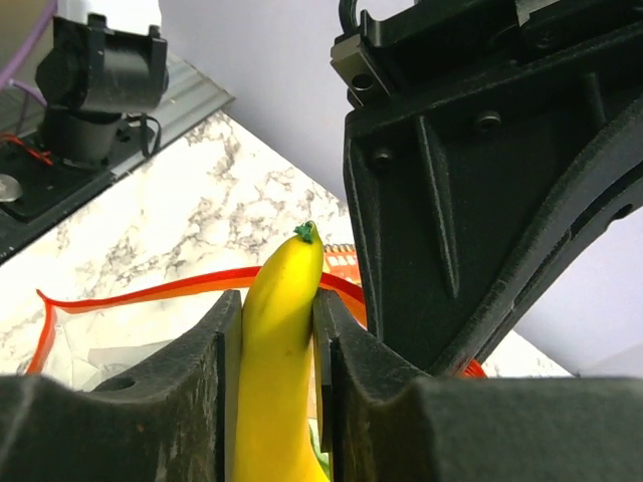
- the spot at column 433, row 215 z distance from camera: 4.6 inches.
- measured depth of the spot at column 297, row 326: 5.1 inches.
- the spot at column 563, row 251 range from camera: 4.5 inches.
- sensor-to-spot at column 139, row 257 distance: 15.5 inches.
